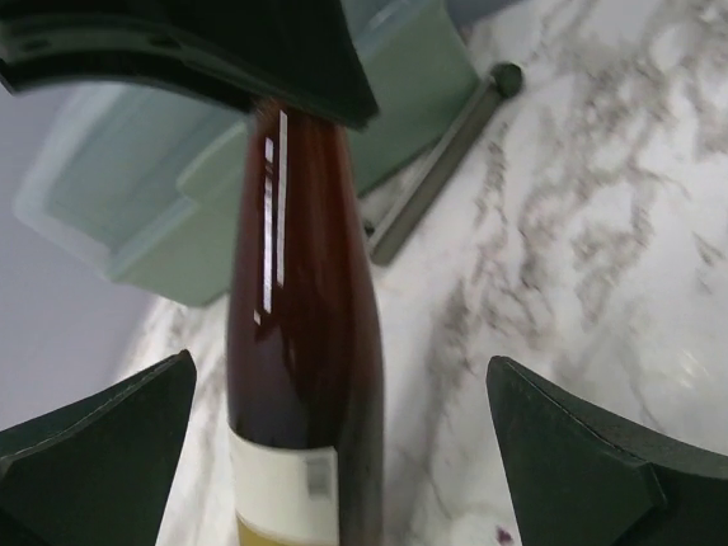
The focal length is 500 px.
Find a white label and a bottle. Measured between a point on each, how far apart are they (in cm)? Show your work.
White label: pixel (286, 489), depth ~ 21.2 cm
Bottle: pixel (305, 362), depth ~ 20.0 cm
Gap across the image ~ 5.6 cm
Depth gap = 21.2 - 20.0 = 1.2 cm
Straight-line distance = sqrt(gap across the image**2 + depth gap**2) = sqrt(5.6**2 + 1.2**2) = 5.7 cm
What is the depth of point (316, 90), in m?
0.177
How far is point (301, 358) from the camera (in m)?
0.199
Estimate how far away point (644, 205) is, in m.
0.291
